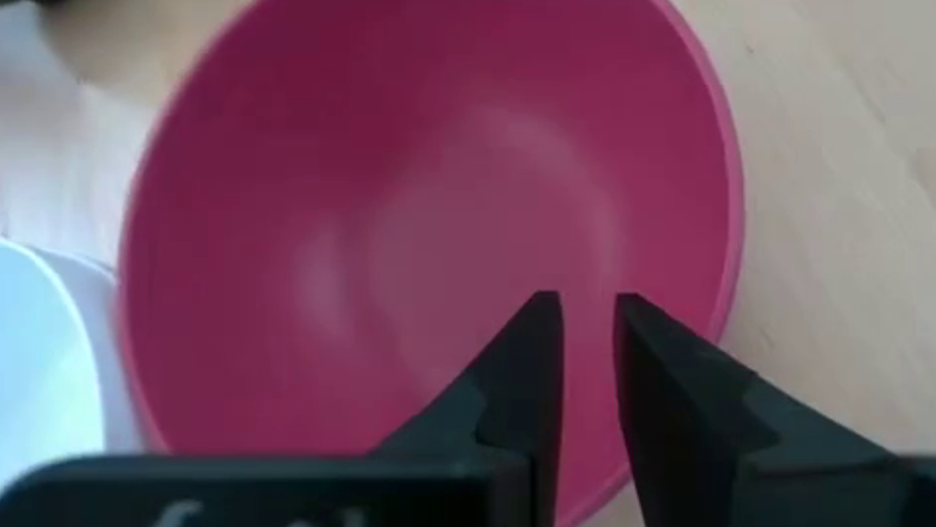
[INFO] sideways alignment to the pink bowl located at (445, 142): Left 0.041 m.
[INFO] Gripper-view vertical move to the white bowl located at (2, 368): Down.
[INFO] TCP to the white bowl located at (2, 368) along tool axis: 0.090 m.
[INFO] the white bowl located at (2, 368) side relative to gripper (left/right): Left.
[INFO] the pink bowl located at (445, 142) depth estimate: 0.208 m.
